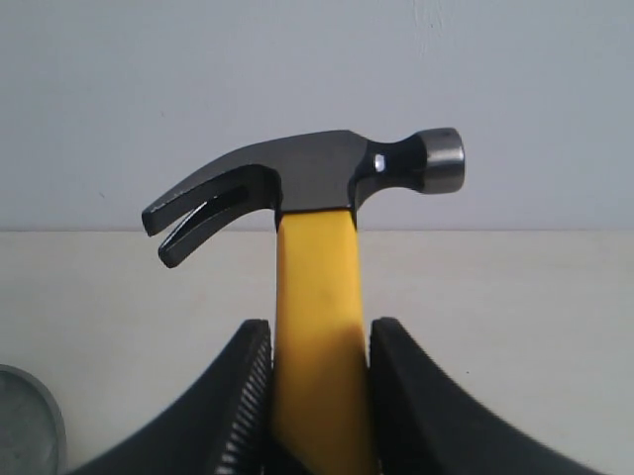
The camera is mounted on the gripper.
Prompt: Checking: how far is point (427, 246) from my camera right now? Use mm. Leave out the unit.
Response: 410

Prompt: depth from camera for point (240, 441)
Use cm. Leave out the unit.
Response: 7

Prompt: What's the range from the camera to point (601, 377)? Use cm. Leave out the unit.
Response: 31

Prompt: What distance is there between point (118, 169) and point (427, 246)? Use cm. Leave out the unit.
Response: 27

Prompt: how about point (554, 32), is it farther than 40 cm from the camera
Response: Nope

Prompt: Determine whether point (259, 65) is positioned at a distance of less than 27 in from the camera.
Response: Yep

